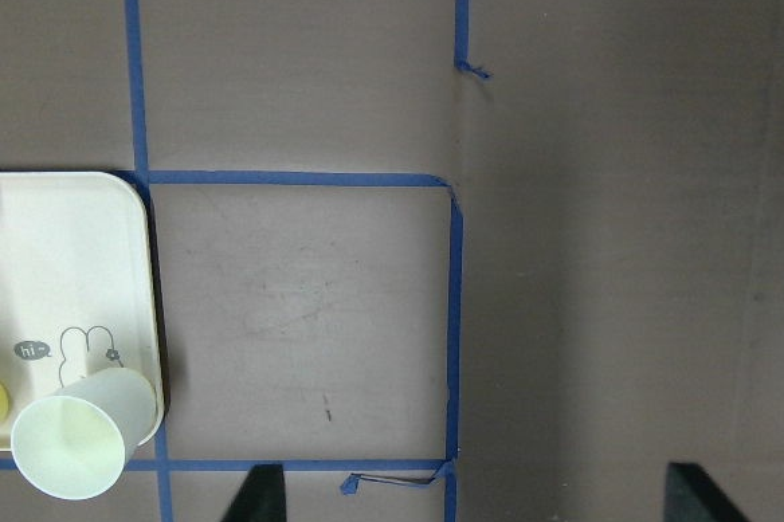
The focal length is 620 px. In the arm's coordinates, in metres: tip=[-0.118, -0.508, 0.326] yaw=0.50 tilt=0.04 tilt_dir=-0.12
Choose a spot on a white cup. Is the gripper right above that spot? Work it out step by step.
White cup: pixel (75, 438)
Going straight down, the gripper lands at: (436, 266)
Offset right in the picture: about -0.281 m
Offset up in the picture: about -0.121 m
Picture right, in the arm's axes = (cos(yaw), sin(yaw)) = (cos(0.50), sin(0.50)) = (0.878, 0.479)
Picture up, in the arm's axes = (-sin(yaw), cos(yaw)) = (-0.479, 0.878)
Move = offset right * picture right + offset up * picture up = -0.281 * (0.878, 0.479) + (-0.121) * (-0.479, 0.878) = (-0.189, -0.241) m
Goal = tip + move = (-0.118, -0.508) + (-0.189, -0.241) = (-0.307, -0.749) m
Length of the move = sqrt((-0.189)^2 + (-0.241)^2) = 0.306 m
Lined up (within 0.02 m)? 0.306 >= 0.02, so no
